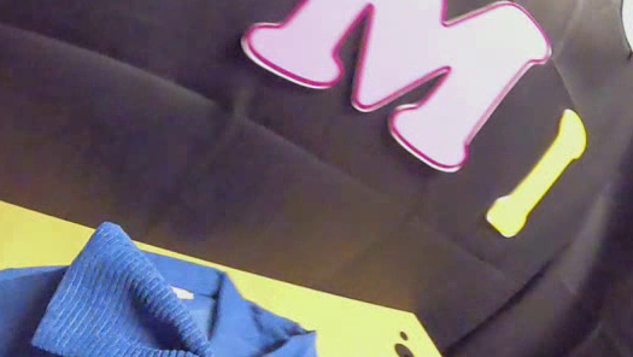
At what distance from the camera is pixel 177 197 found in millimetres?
456

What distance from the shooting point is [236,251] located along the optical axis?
0.540 meters

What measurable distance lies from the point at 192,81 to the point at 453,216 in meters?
0.481

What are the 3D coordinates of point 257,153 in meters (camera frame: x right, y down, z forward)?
(-0.070, -0.034, 0.462)

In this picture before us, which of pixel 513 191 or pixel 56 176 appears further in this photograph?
pixel 513 191

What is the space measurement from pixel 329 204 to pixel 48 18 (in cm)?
43.7

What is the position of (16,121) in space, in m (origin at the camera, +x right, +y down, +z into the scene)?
(-0.310, -0.087, 0.318)

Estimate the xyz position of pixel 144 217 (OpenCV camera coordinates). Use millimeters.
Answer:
(-220, 54, 455)

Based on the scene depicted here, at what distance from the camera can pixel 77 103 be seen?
343mm

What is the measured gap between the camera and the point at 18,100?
1.016 feet

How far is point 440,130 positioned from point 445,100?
50 millimetres

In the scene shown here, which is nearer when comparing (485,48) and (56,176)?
(56,176)

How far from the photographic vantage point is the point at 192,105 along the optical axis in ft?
1.309

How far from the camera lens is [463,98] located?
20.38 inches

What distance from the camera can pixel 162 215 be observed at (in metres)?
0.462

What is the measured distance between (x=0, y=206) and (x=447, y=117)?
2.059ft

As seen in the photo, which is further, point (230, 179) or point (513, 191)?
point (513, 191)

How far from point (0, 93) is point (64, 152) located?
110 mm

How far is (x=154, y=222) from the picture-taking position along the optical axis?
46.5cm

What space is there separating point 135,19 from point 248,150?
0.215 m

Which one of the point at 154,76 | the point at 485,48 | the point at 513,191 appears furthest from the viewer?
the point at 513,191

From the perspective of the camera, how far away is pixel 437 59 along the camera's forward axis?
47.0 cm

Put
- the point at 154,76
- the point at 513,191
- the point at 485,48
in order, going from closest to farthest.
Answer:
the point at 154,76, the point at 485,48, the point at 513,191
